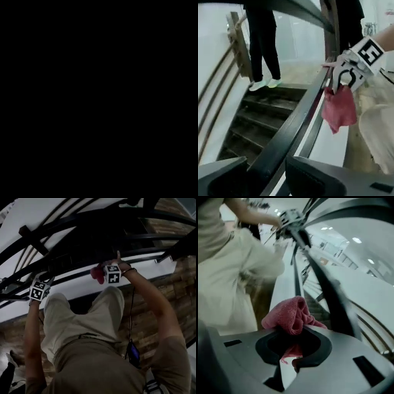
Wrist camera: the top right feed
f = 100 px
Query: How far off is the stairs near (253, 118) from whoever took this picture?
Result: 135 centimeters.
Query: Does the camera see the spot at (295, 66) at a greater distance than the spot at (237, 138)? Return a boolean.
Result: true
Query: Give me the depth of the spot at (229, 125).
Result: I'd estimate 146 centimeters.
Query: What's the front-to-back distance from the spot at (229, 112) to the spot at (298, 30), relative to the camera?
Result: Just about 136 centimeters.
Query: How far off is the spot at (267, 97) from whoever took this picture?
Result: That's 156 centimeters.
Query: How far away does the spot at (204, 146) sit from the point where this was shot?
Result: Its depth is about 106 centimeters.
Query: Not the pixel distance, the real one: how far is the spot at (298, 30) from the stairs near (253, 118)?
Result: About 283 centimeters.
